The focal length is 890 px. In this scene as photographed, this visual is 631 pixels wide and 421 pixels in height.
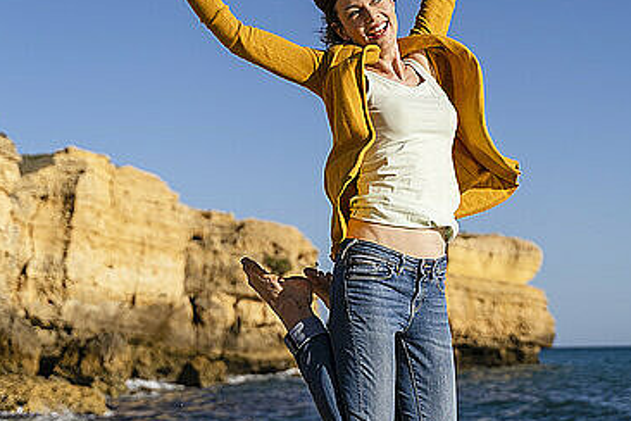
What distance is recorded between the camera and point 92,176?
27.7m

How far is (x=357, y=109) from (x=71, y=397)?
15.4m

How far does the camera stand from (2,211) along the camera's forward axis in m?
24.8

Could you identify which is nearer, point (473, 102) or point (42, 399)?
point (473, 102)

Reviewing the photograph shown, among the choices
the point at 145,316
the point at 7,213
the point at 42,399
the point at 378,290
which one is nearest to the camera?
the point at 378,290

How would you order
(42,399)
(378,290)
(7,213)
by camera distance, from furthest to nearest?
(7,213), (42,399), (378,290)

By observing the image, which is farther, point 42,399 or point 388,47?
point 42,399

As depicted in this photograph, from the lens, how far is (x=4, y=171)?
24544 mm

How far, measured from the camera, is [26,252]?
84.7ft

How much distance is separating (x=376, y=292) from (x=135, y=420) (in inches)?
566

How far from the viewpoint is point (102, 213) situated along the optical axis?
91.5 feet

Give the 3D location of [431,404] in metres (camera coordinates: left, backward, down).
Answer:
(-0.36, -2.75, 0.60)

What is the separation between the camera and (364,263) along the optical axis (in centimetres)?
261

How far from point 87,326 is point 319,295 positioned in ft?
82.0

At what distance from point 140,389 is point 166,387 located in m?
1.48

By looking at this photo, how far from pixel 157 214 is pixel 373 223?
2811 cm

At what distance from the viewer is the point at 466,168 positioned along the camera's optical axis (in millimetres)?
2975

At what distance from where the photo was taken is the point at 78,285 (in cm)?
2695

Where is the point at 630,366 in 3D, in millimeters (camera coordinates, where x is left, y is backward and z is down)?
(-18508, -51837, 9181)

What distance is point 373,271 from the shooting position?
8.55ft

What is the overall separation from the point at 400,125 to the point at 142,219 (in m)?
27.6

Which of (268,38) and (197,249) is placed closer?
(268,38)

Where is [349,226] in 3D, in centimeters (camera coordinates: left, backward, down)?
(-10, -269, 5)
